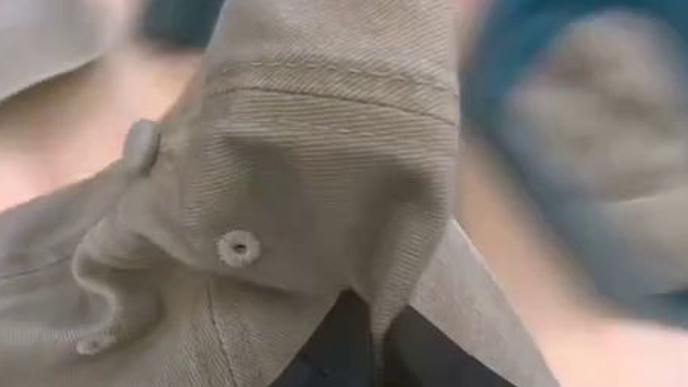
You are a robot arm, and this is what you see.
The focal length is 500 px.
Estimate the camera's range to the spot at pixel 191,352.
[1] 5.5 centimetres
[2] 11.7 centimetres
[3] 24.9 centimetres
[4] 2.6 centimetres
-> [2] 11.7 centimetres
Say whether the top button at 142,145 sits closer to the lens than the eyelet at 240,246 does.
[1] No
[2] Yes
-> [1] No
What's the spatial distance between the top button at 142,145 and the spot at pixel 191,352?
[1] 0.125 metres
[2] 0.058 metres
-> [2] 0.058 metres
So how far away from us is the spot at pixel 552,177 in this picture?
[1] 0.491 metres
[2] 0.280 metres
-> [2] 0.280 metres
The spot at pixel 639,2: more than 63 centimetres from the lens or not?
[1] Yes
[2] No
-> [2] No
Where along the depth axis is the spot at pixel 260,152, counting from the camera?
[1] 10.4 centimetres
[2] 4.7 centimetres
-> [1] 10.4 centimetres
